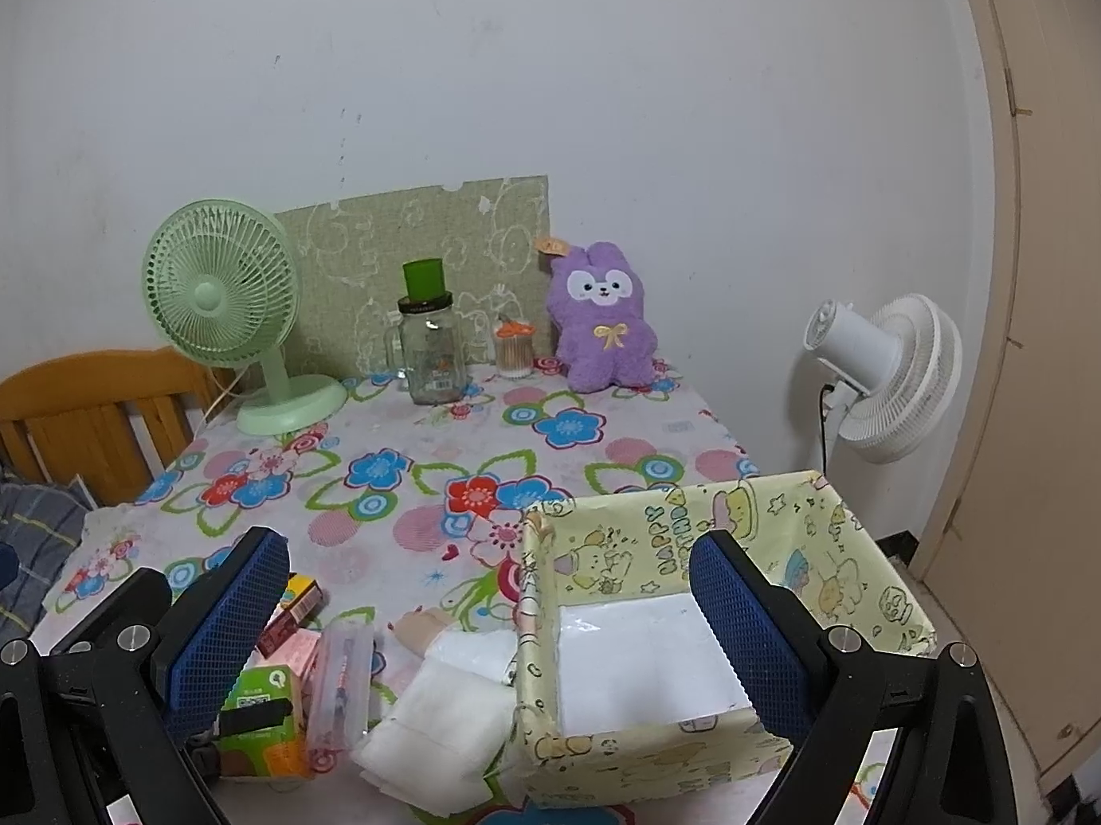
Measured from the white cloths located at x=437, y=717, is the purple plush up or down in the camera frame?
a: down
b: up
b: up
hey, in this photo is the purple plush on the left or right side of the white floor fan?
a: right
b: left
b: left
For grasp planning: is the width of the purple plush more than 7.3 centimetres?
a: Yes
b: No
a: Yes
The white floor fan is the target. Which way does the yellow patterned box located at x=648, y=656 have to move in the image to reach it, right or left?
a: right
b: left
a: right
